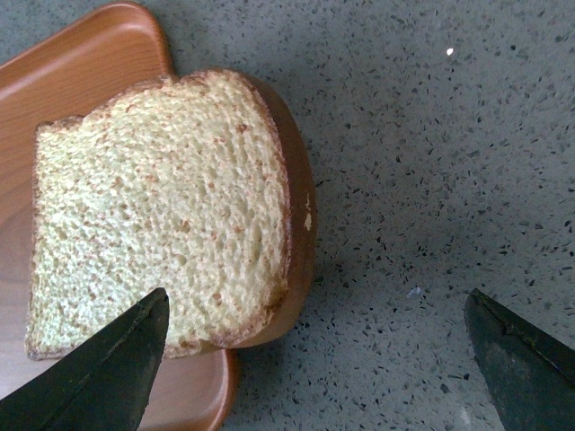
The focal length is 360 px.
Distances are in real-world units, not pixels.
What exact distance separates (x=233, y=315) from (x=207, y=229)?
0.102ft

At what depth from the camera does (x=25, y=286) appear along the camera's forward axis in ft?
0.635

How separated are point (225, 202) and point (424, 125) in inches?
3.40

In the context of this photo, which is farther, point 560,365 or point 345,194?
point 345,194

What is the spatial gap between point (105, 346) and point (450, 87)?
0.149 meters

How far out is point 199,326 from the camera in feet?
0.405

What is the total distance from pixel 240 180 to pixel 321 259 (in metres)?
0.051

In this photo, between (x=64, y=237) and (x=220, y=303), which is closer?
(x=220, y=303)

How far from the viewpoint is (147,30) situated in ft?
0.614

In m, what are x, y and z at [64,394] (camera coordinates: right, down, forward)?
(-0.039, 0.031, 0.062)

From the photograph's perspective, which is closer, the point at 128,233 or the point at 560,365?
the point at 560,365

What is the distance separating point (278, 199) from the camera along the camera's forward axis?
0.115 metres

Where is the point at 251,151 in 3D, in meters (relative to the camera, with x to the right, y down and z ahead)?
(-0.012, -0.023, 0.121)

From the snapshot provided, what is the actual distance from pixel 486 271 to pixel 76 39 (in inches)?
9.32

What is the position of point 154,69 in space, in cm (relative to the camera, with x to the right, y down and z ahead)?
(-7.0, -7.9, 18.6)

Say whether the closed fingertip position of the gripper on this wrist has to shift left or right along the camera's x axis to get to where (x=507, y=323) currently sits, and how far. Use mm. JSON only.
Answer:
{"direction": "right", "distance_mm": 44}

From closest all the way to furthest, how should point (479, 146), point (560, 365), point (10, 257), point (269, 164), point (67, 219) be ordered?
point (560, 365), point (269, 164), point (479, 146), point (67, 219), point (10, 257)

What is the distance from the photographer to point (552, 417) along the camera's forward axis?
0.072 m

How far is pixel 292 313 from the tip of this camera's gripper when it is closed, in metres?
0.023

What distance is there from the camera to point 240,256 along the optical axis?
119 mm

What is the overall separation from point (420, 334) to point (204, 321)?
0.080 metres

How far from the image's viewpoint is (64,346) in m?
0.154

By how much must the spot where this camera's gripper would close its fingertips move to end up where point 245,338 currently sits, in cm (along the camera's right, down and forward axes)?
(-2.1, 1.6, 1.5)

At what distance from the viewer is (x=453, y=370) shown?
0.130 metres

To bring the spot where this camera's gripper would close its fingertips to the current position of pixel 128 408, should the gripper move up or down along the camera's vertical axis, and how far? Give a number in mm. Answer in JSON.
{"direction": "down", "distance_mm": 20}

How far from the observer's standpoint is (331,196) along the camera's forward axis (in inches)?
5.99

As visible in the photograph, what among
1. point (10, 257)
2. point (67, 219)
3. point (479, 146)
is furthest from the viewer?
point (10, 257)
